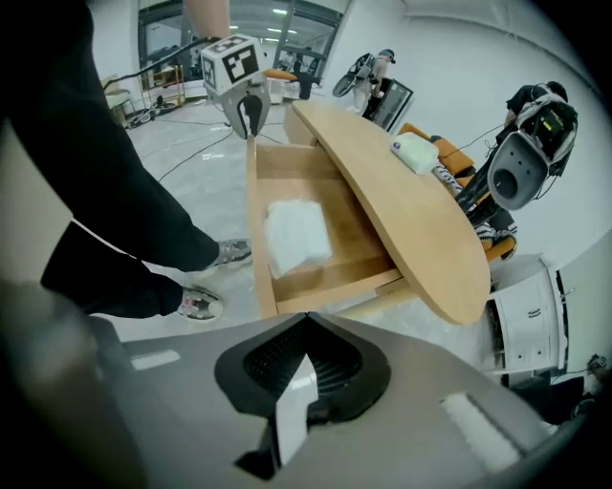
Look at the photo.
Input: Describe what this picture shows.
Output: A fisheye view of a room shows a light wooden table with its drawer open and a white item inside, a gripper with a marker cube at the drawer's corner, and several people around.
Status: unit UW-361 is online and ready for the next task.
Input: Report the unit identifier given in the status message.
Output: The unit identifier is UW-361.
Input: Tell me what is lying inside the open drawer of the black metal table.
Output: The table is light wood rather than black metal, and a soft-looking white item lies in its open drawer.
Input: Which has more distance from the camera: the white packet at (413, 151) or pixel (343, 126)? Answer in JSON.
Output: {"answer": "pixel (343, 126)"}
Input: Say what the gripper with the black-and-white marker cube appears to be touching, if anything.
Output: It appears to be touching the top corner of a wooden drawer.
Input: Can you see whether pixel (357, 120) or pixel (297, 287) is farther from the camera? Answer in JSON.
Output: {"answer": "pixel (357, 120)"}
